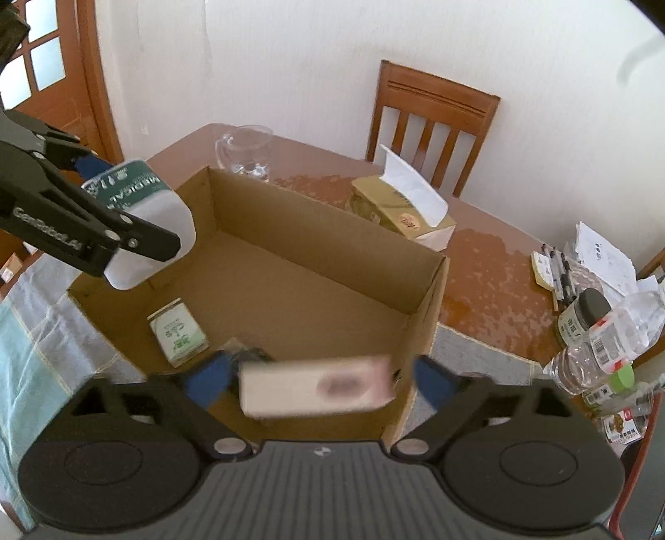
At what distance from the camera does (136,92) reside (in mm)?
1252

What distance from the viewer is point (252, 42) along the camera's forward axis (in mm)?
867

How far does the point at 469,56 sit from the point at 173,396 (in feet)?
3.321

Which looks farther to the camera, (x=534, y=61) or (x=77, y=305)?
(x=534, y=61)

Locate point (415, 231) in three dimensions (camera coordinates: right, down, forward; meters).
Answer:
(0.111, -0.064, 0.352)

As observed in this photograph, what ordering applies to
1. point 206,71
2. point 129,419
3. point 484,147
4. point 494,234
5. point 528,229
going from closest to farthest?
point 129,419, point 494,234, point 484,147, point 528,229, point 206,71

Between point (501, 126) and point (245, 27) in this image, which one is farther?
point (245, 27)

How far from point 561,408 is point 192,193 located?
35.6 cm

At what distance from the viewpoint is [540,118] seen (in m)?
0.657

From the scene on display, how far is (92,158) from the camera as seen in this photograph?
0.499ft

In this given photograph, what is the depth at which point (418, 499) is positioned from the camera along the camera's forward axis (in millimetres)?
41

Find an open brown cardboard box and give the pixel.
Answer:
(428, 299)

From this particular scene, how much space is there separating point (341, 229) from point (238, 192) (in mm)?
123

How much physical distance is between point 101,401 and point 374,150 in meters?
0.994

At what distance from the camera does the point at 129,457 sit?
0.045 meters

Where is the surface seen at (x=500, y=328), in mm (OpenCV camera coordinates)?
(229, 56, 346)

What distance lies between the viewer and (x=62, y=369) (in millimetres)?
250

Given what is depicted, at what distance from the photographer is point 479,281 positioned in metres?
0.391
